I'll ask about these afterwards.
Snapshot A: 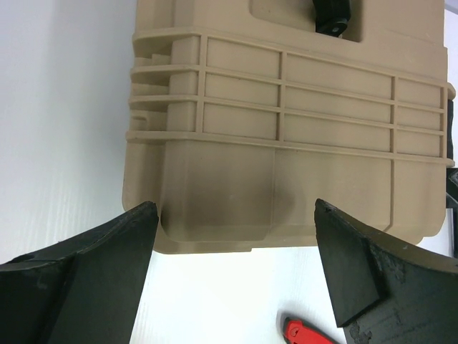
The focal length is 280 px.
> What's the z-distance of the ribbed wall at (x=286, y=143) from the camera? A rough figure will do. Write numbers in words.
Sixteen centimetres
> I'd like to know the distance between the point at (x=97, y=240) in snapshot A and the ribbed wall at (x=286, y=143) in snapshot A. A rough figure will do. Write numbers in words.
Eleven centimetres
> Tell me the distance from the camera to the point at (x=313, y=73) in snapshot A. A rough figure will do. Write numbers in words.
Seventeen centimetres
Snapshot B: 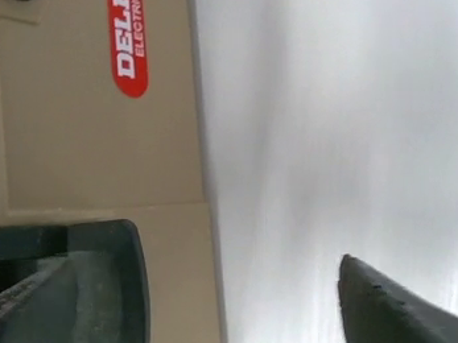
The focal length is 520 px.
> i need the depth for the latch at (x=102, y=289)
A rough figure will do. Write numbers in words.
Fifteen centimetres
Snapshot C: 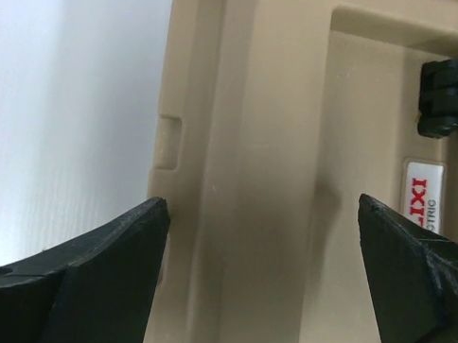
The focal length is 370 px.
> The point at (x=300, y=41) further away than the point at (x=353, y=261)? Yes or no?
No
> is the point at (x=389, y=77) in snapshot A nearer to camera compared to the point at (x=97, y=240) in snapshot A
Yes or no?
No
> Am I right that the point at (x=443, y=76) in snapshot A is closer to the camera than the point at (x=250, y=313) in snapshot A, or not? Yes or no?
Yes
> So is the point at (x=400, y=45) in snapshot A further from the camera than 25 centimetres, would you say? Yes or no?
No
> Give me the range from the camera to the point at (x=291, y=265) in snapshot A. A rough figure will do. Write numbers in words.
Forty centimetres
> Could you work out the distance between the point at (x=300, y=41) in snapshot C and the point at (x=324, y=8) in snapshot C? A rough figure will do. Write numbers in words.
Two centimetres
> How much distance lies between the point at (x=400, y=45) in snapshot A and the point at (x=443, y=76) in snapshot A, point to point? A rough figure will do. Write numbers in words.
Four centimetres
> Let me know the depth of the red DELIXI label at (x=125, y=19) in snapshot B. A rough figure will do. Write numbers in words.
Twenty-seven centimetres
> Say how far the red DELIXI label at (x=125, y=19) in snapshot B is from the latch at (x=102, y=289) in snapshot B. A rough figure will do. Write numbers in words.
Sixteen centimetres
